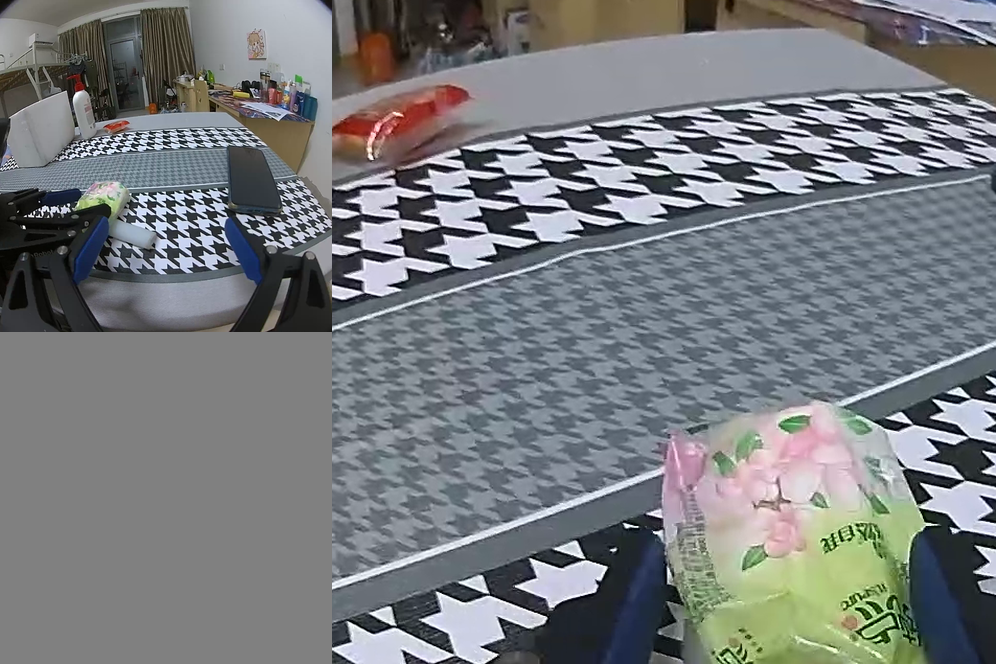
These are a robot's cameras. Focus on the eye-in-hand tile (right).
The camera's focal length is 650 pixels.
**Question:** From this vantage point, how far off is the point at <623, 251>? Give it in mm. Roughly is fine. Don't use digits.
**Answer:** Two hundred thirty-three millimetres.

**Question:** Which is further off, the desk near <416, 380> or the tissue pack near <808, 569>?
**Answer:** The desk.

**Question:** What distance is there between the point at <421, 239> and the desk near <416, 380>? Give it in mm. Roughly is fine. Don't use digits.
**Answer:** Eighty-four millimetres.

